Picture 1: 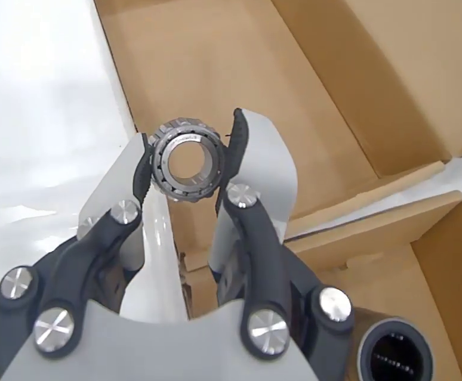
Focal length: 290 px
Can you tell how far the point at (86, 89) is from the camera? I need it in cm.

25.3 cm

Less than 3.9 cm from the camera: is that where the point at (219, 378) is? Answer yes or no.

no

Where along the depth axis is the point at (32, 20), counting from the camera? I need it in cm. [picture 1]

25.3 cm

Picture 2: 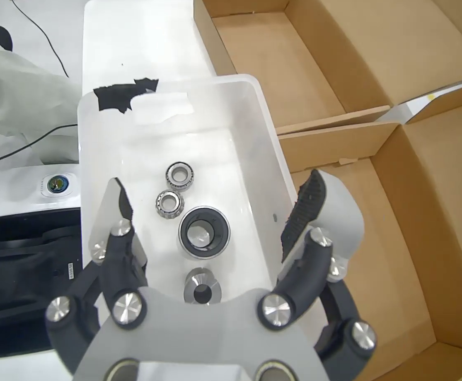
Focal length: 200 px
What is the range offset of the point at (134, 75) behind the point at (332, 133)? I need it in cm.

4.6 cm

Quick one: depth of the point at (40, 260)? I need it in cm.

47.4 cm

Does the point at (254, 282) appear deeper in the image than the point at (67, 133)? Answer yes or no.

no

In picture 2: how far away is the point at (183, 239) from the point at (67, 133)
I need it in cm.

47.7 cm

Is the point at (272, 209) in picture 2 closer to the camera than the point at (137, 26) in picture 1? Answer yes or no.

yes

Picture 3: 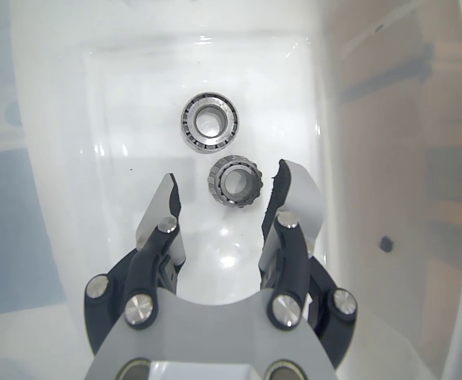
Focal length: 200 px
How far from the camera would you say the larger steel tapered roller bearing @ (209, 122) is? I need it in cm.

13.3 cm

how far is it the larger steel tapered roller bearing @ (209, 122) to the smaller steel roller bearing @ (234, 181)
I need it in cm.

4.7 cm

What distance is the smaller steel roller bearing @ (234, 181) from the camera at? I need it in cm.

14.6 cm

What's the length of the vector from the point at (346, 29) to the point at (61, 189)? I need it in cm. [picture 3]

22.0 cm

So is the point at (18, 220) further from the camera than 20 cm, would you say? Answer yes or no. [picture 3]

no

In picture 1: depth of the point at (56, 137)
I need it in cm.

23.8 cm

